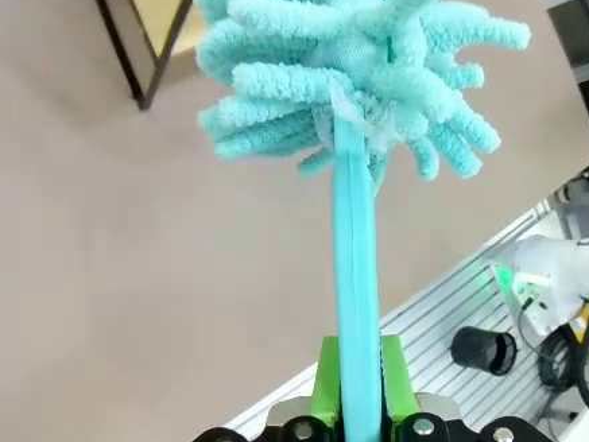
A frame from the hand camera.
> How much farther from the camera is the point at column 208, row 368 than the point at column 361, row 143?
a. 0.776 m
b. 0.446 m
b. 0.446 m
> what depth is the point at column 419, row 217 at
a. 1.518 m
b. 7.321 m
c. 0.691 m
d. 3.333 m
c. 0.691 m
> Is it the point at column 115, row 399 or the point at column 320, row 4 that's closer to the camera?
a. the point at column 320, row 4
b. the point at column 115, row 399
a. the point at column 320, row 4
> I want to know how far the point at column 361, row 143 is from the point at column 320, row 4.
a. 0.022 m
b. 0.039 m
b. 0.039 m
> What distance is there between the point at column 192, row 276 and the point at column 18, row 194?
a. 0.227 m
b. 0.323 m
a. 0.227 m
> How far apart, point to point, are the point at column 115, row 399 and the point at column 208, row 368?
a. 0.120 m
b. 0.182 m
a. 0.120 m
